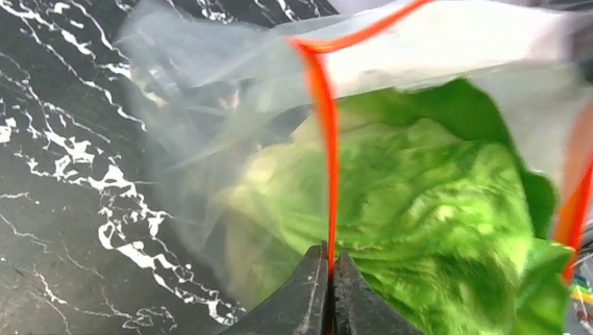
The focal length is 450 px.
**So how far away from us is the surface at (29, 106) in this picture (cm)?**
38.1 cm

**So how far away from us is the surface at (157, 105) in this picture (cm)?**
45.0 cm

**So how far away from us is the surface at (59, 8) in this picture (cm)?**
44.7 cm

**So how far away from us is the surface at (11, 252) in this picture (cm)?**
31.9 cm

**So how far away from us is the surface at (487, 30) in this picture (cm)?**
12.5 cm

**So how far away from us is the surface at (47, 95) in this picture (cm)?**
39.4 cm

